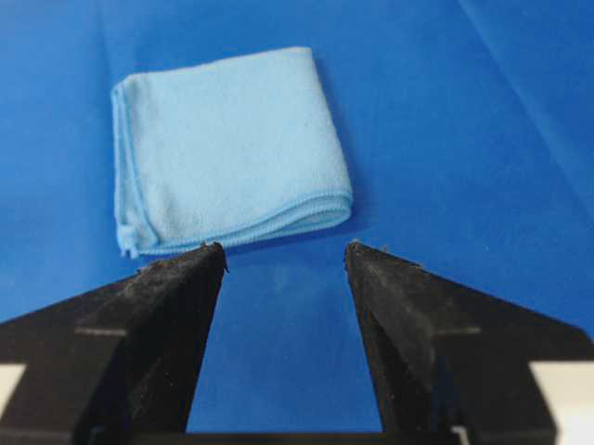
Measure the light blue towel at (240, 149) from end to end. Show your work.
Real size ~ 14.5 cm
Opposite edges: (116, 171), (335, 134)
Size in the image = sqrt((335 - 116)**2 + (171 - 134)**2) = 222 px
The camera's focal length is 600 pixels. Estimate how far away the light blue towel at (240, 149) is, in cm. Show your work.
Distance from the camera = focal length * real size / size in the image = 600 * 14.5 / 222 = 39.2 cm
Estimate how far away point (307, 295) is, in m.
0.351
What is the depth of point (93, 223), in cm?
38.9
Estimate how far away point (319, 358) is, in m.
0.329
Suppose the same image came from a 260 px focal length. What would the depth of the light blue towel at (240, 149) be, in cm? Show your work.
Distance from the camera = focal length * real size / size in the image = 260 * 14.5 / 222 = 17.0 cm
